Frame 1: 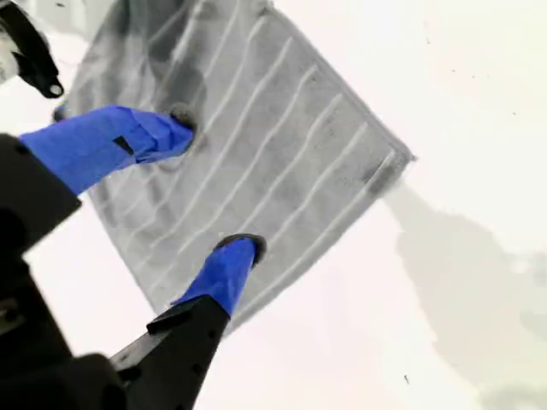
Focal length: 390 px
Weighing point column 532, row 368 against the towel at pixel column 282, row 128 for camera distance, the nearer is point column 532, row 368.
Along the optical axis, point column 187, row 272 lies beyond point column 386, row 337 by 106 mm.
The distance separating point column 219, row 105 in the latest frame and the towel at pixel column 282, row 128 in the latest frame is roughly 63 mm.
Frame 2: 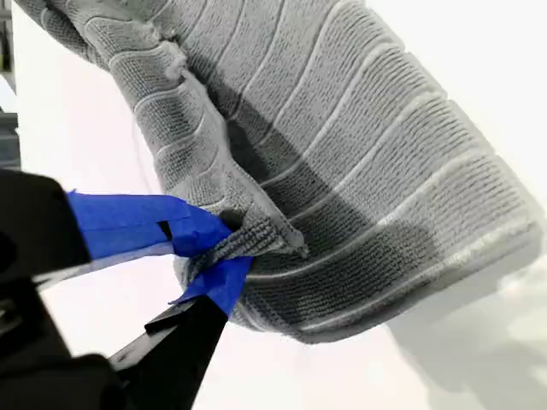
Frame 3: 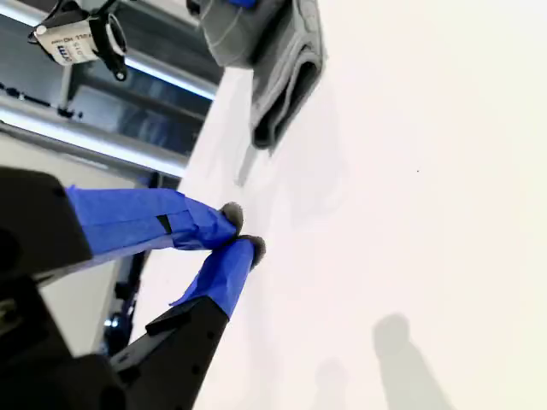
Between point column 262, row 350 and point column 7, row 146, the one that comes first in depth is point column 262, row 350.
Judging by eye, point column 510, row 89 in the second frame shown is 131 mm from the camera.
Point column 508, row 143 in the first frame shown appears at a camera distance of 194 mm.
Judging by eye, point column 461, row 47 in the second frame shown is 138 mm from the camera.
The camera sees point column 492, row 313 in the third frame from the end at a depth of 212 mm.
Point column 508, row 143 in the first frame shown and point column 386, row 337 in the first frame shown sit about 138 mm from each other.
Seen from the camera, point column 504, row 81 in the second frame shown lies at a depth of 132 mm.
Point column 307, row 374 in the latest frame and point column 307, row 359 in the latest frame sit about 8 mm from each other.
